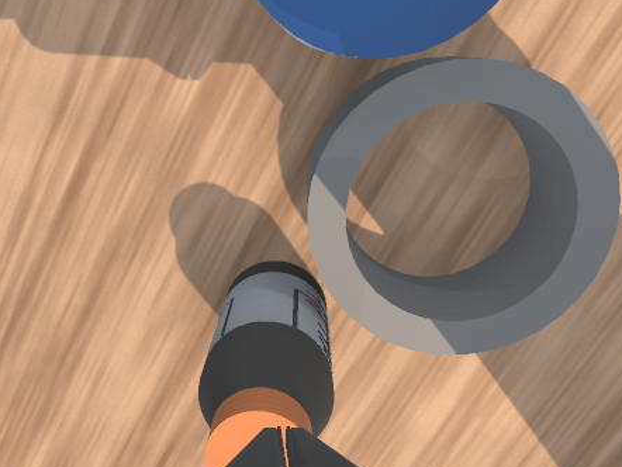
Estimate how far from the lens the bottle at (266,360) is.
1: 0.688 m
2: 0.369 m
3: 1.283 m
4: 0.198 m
4
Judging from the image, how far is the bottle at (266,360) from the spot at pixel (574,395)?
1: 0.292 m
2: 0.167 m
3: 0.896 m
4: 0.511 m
2
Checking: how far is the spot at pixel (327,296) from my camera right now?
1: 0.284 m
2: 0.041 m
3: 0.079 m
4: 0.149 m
1
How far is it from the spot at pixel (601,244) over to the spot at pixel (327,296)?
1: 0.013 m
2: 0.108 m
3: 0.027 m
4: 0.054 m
2
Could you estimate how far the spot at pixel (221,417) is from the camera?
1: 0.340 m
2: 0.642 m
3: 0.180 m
3
